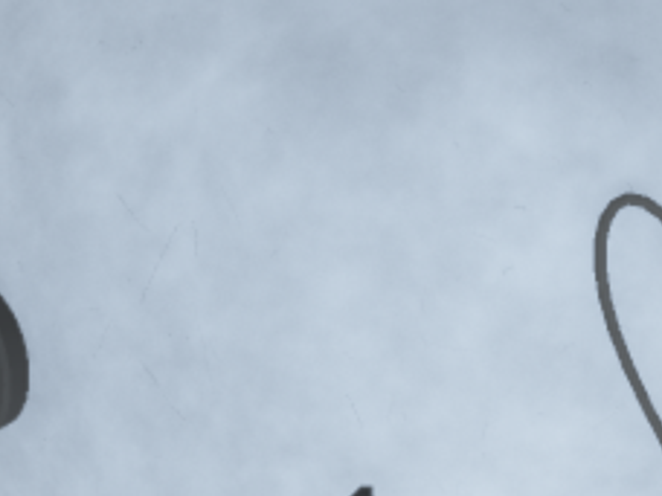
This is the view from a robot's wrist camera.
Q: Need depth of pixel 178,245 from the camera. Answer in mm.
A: It's about 271mm away.
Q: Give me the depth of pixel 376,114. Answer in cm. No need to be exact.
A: Roughly 24cm.
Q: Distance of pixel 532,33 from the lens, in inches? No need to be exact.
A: Estimated at 9in.
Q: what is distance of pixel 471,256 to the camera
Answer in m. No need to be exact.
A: 0.24m, roughly.
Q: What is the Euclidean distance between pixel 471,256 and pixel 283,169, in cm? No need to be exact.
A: Somewhere around 9cm.
